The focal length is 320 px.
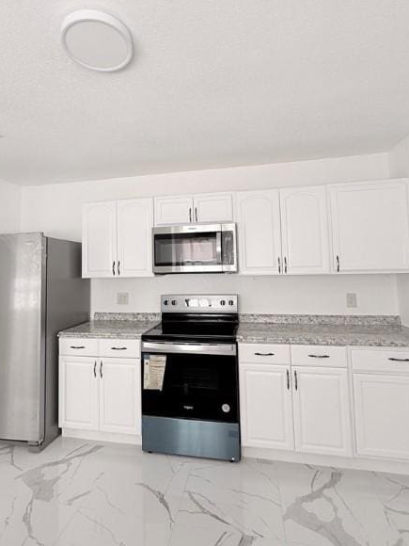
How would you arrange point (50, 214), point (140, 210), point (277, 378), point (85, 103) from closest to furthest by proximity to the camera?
point (85, 103), point (277, 378), point (140, 210), point (50, 214)

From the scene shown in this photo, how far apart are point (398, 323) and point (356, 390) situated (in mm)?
930

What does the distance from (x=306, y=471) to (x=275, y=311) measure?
4.13ft

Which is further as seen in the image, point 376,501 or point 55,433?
point 55,433

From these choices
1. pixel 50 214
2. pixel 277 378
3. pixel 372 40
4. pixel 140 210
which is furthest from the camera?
pixel 50 214

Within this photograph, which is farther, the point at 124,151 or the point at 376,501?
the point at 124,151

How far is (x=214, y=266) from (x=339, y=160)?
62.0 inches

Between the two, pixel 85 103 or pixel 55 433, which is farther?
pixel 55 433

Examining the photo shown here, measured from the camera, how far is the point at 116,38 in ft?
4.27

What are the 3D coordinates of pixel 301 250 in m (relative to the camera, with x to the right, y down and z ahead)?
(0.82, -0.20, 2.79)

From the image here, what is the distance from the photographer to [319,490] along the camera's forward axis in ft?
7.36

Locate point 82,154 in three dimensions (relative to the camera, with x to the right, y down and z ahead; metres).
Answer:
(-1.07, -1.03, 2.70)

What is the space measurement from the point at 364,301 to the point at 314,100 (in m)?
1.84

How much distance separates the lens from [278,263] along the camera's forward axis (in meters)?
2.82

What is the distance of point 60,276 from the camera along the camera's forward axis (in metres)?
2.91

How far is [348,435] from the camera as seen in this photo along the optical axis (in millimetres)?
2411

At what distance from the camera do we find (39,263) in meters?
2.63

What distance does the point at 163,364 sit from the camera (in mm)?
2594

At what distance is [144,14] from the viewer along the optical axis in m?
1.22

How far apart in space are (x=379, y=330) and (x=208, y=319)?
145cm

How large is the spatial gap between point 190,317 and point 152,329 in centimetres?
45

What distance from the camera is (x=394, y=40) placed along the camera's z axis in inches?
57.5

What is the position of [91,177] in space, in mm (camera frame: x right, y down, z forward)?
(-1223, -1037, 3359)
